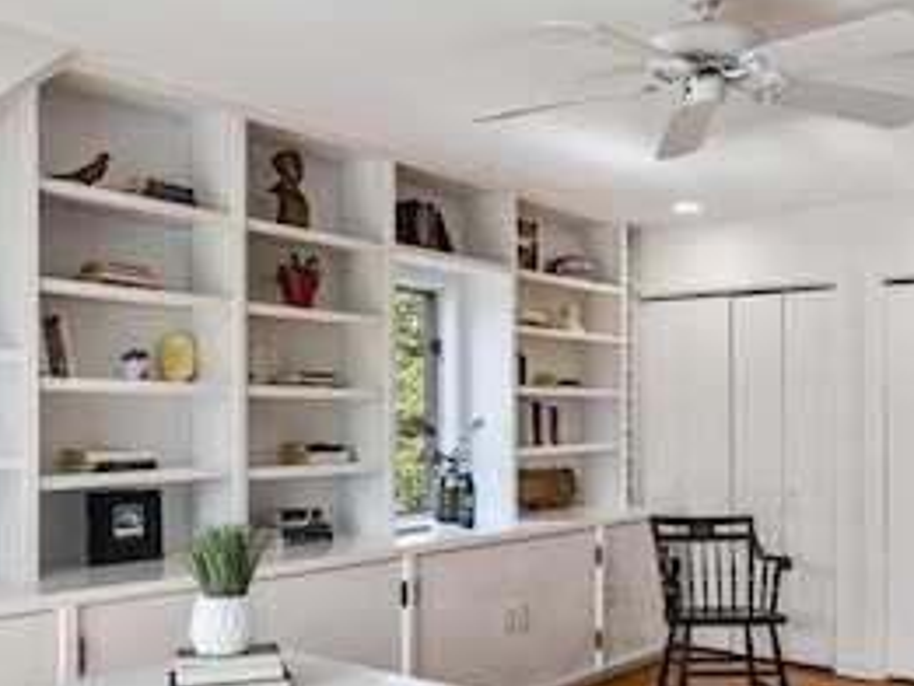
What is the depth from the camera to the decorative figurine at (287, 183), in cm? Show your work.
Opposite edges: (284, 147), (294, 227)
Physical span parallel to the image plane ≈ 30.0 cm
Span in pixels = √((294 - 284)² + (227 - 147)²) = 81 px
Focal length ≈ 1050 px
Depth = focal length · physical span / span in pixels = 1050 · 30.0 / 81 = 388.9 cm
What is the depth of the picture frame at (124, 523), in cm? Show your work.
Opposite edges: (85, 528), (163, 528)
Physical span parallel to the image plane ≈ 25.4 cm
Span in pixels = 163 - 85 = 78 px
Depth = focal length · physical span / span in pixels = 1050 · 25.4 / 78 = 341.9 cm
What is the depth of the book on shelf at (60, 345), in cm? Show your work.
Opposite edges: (55, 312), (61, 379)
Physical span parallel to the image plane ≈ 20.5 cm
Span in pixels = √((61 - 55)² + (379 - 312)²) = 67 px
Depth = focal length · physical span / span in pixels = 1050 · 20.5 / 67 = 321.3 cm
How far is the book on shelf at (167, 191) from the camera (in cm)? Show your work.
Opposite edges: (129, 184), (198, 199)
Physical span parallel to the image plane ≈ 23.0 cm
Span in pixels = √((198 - 129)² + (199 - 184)²) = 71 px
Depth = focal length · physical span / span in pixels = 1050 · 23.0 / 71 = 340.1 cm
